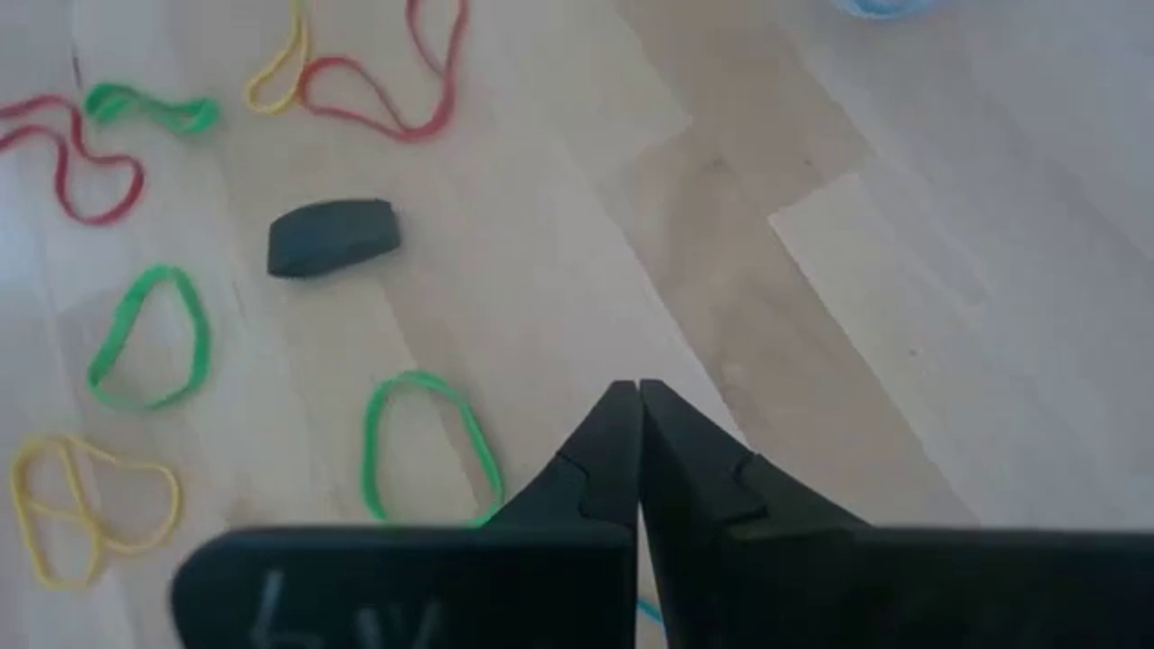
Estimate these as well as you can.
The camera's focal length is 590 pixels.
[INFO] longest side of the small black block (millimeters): 50
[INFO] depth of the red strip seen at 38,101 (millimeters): 292
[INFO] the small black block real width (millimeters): 25
